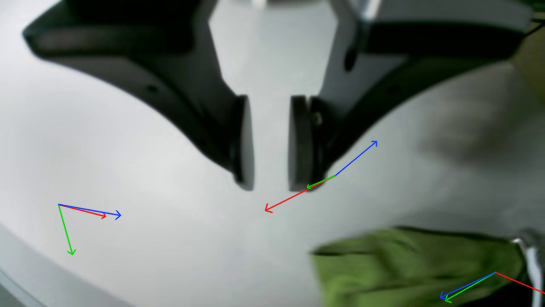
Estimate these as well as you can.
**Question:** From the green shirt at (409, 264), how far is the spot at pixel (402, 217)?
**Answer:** 6.3 cm

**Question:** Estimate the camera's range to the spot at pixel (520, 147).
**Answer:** 23.5 cm

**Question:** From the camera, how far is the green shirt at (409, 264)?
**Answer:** 28.6 cm

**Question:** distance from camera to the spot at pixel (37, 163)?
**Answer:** 28.1 cm

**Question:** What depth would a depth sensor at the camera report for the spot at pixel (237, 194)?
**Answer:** 27.8 cm

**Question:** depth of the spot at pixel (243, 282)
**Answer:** 33.0 cm

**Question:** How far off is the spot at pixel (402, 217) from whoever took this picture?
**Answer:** 27.5 cm

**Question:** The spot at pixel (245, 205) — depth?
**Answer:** 28.3 cm

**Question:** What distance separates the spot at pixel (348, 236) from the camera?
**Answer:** 29.0 cm

